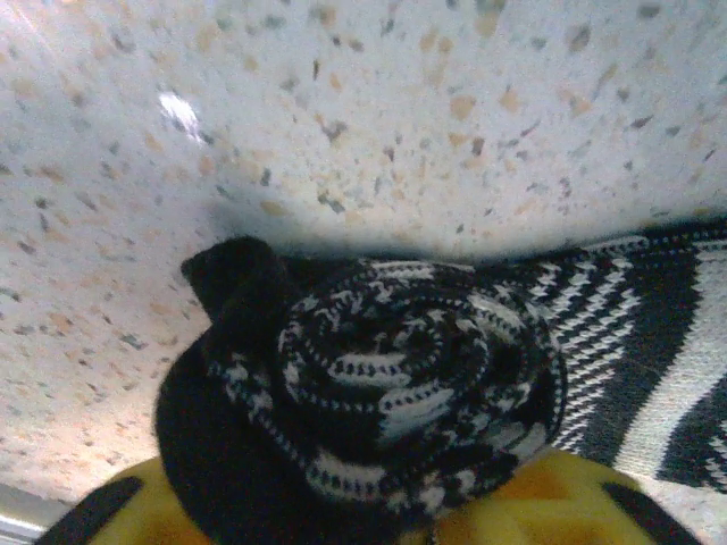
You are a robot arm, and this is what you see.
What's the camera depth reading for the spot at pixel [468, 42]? about 2.4 inches
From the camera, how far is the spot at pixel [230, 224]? about 3.1 inches
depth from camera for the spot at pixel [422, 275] about 2.9 inches
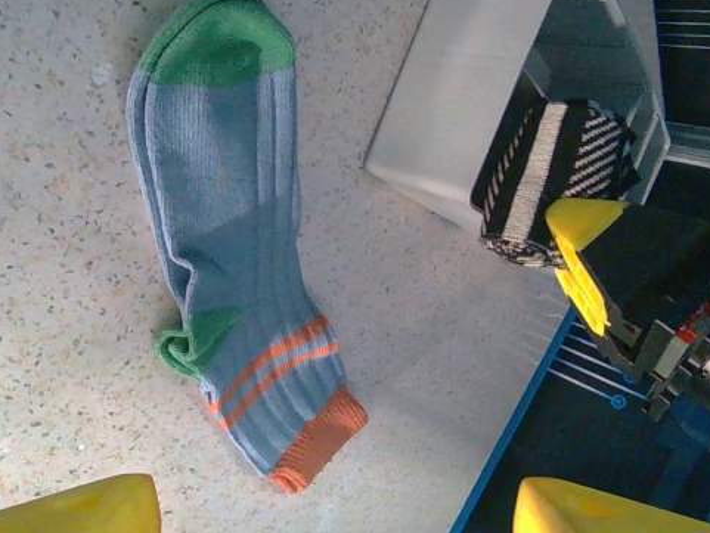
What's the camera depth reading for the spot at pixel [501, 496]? about 30.1 inches
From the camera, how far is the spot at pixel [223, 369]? about 12.1 inches
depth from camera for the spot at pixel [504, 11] about 12.6 inches
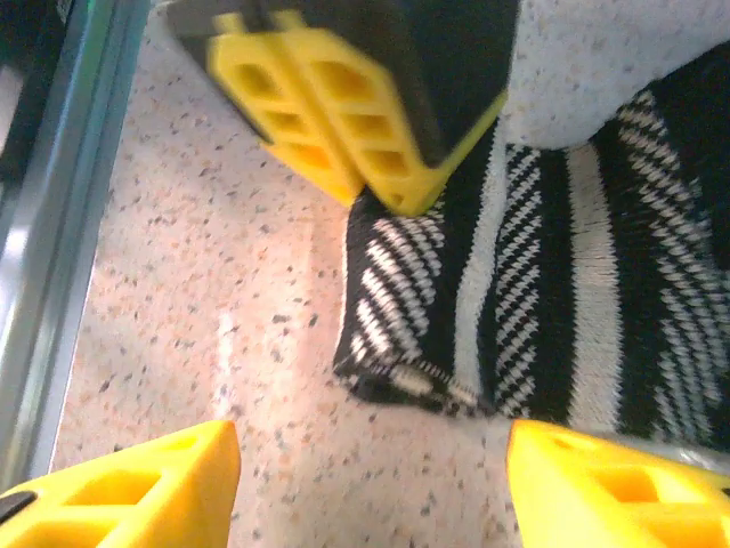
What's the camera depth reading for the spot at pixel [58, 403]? about 5.4 inches
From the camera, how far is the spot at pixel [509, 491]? about 4.6 inches
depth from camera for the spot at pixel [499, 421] about 4.8 inches
